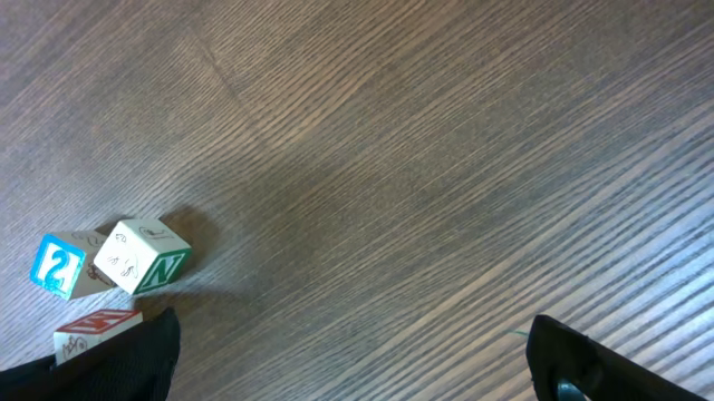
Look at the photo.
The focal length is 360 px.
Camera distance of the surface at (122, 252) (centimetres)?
About 19.1 cm.
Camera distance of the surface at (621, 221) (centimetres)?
About 17.8 cm.
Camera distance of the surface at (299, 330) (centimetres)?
About 20.5 cm.
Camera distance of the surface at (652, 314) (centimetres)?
About 17.5 cm.
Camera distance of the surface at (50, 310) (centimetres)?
About 23.3 cm.
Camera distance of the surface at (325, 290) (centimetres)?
About 20.3 cm.
